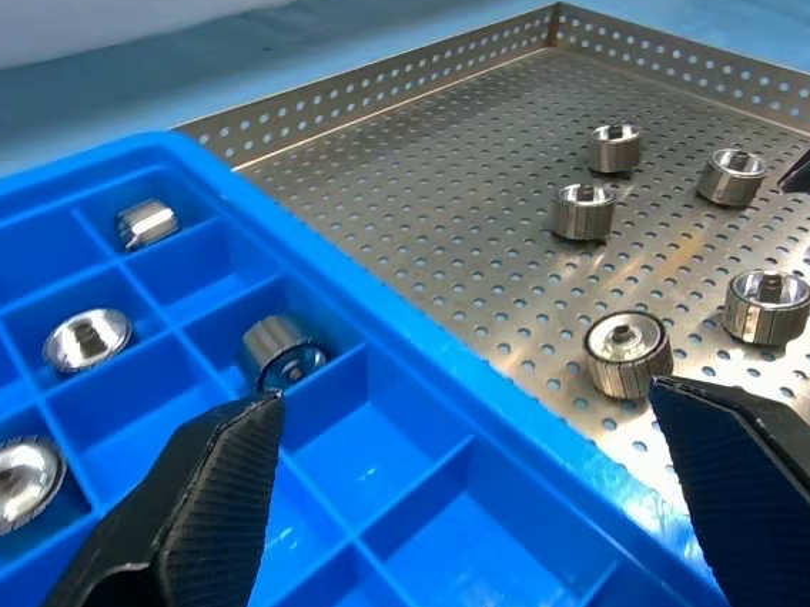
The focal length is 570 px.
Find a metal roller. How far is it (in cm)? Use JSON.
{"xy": [767, 302], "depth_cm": 27.0}
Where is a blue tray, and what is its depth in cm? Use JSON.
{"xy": [449, 526], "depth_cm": 19.6}
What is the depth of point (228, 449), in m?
0.08
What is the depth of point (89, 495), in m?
0.17
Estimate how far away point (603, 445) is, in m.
0.23
